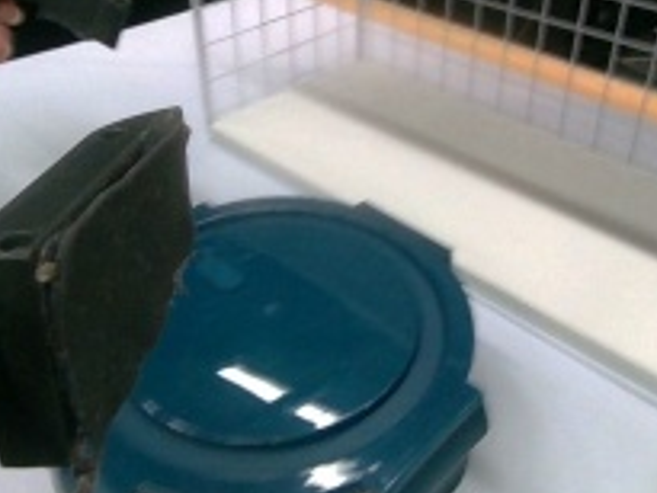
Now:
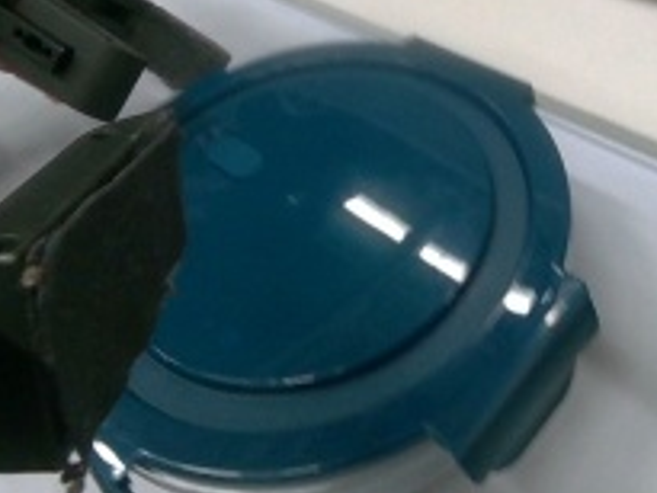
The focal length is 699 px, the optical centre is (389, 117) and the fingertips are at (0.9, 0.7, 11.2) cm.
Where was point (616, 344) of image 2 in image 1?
[494, 466]
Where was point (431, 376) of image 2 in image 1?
[366, 446]
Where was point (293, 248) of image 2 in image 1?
[262, 345]
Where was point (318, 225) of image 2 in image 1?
[283, 331]
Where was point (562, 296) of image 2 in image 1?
[464, 399]
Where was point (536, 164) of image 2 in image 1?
[452, 307]
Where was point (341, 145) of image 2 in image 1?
[304, 274]
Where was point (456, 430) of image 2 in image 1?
[385, 482]
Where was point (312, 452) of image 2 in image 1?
out of view
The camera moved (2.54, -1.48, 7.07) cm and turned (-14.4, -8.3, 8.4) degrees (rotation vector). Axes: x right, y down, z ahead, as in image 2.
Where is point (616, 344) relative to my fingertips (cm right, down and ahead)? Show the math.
Match in image 1: (494, 466)
Lens distortion: small
With the camera's turn undone = (494, 466) rotated by (14.4, 8.3, -8.4) degrees = (623, 251)
Disparity in y = 251 - 344 = -93 px
Pixels from centre = 251 - 117 = 134 px
Depth = (focal length · move down - pixels from centre · move ahead) / disparity = (699 · (-1.48) - 134 · 7.07) / (-93) = (-1034.52 - 947.38) / (-93) = -1981.9 / (-93) = 21.3 cm
Right of the camera = (x - centre x) · depth / focal length = (616 - 389) · 21.3 / 699 = 6.9 cm
Down from the camera = (y - centre y) · depth / focal length = (344 - 117) · 21.3 / 699 = 6.9 cm
Offset = (right, down, depth) - fingertips = (6.9, 6.9, 21.3) - (0.9, 0.7, 11.2) = (6.0, 6.2, 10.1) cm
Between the fingers? no
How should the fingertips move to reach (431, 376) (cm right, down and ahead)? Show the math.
Match in image 1: (366, 446)
Lens distortion: small
With the camera's turn undone = (366, 446) rotated by (14.4, 8.3, -8.4) degrees = (498, 246)
Disparity in y = 246 - 376 = -130 px
Pixels from centre = 246 - 117 = 129 px
Depth = (focal length · move down - pixels from centre · move ahead) / disparity = (699 · (-1.48) - 129 · 7.07) / (-130) = (-1034.52 - 912.03) / (-130) = -1946.55 / (-130) = 15.0 cm
Right of the camera = (x - centre x) · depth / focal length = (431 - 389) · 15.0 / 699 = 0.9 cm
Down from the camera = (y - centre y) · depth / focal length = (376 - 117) · 15.0 / 699 = 5.6 cm
Offset = (right, down, depth) - fingertips = (0.9, 5.6, 15.0) - (0.9, 0.7, 11.2) = (0.0, 4.9, 3.8) cm
Between the fingers? no
